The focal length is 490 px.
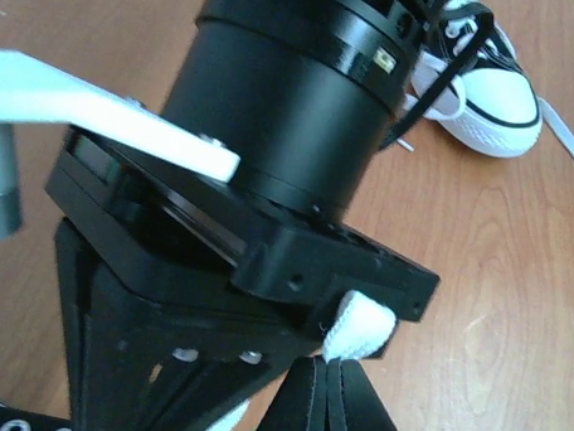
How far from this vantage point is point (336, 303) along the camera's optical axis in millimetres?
101

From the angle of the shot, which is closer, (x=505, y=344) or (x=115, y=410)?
(x=115, y=410)

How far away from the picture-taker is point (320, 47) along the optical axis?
10.7cm

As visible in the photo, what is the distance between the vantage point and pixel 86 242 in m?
0.124

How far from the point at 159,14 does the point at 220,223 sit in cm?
30.9

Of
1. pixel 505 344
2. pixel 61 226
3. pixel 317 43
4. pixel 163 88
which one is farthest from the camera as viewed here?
pixel 163 88

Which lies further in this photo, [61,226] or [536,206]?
[536,206]

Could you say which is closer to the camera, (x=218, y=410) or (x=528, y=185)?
(x=218, y=410)

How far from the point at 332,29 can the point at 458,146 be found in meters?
0.274

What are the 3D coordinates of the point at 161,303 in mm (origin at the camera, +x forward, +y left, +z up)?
(103, 25, -18)

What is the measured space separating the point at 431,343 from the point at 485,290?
0.055m

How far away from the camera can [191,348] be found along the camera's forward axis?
116 millimetres

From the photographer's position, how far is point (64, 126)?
11.64 inches

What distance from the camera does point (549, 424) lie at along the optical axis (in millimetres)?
269

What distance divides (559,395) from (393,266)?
240 mm

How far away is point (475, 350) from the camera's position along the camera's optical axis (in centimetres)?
28.2

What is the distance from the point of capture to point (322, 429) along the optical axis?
0.231 ft

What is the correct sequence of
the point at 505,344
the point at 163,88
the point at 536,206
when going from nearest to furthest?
the point at 505,344 < the point at 163,88 < the point at 536,206

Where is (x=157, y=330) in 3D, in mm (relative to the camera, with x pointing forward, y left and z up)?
(105, 27, -24)

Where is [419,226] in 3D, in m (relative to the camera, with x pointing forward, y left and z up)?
(0.315, -0.087, -0.007)

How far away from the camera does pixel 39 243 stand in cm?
26.1

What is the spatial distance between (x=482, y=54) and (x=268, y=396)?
0.276 meters

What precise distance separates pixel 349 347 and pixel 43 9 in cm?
33.6
